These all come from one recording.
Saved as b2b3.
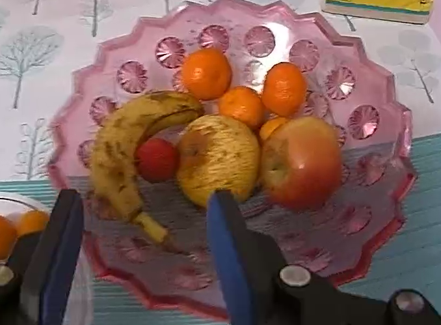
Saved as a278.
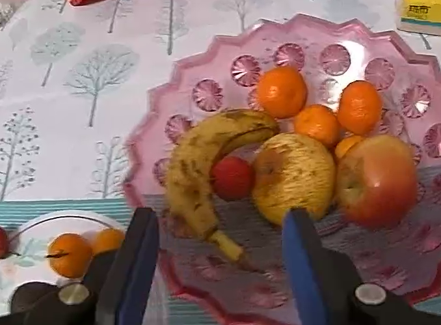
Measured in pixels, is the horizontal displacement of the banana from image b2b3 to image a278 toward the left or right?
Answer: right
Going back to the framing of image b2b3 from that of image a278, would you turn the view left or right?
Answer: right
